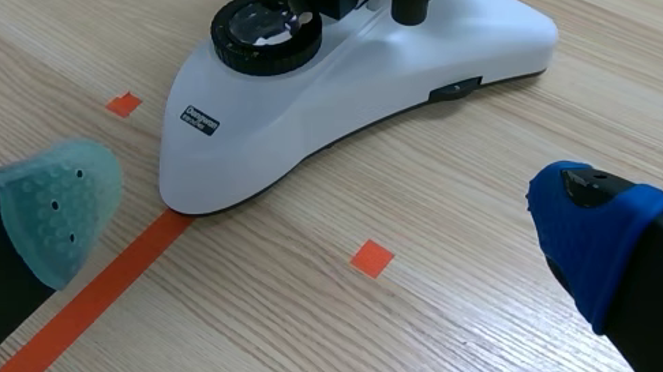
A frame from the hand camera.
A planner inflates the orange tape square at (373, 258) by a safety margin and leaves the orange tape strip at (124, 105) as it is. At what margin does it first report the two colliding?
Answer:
About 19.3cm.
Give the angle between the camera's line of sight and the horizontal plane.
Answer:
About 55°.
